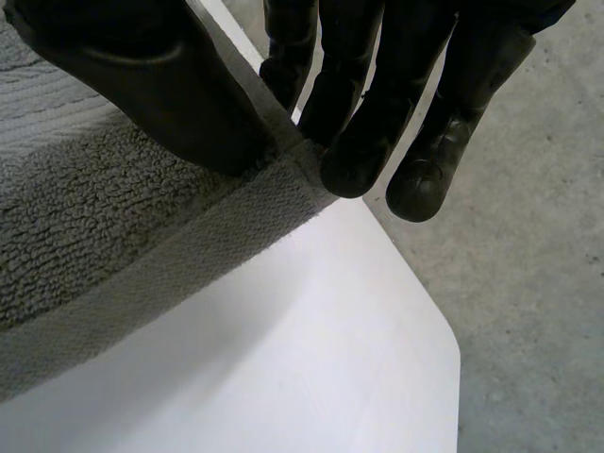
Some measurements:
far object the spot at 511,372 vs the spot at 444,407:
the spot at 511,372
sensor-to-spot at 574,371 distance:
51.9 cm
the spot at 580,215 observed depth:
47.2 cm
